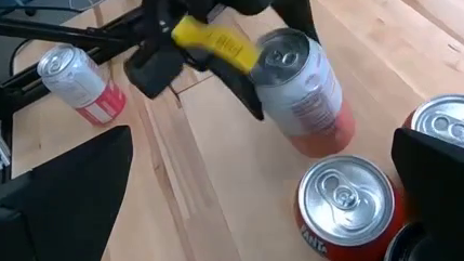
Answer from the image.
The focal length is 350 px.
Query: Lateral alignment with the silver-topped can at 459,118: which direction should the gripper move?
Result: right
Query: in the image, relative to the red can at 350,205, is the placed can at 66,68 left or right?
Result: left
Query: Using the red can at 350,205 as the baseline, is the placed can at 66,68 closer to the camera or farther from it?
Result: farther
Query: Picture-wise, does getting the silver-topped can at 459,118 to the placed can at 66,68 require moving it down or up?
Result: up
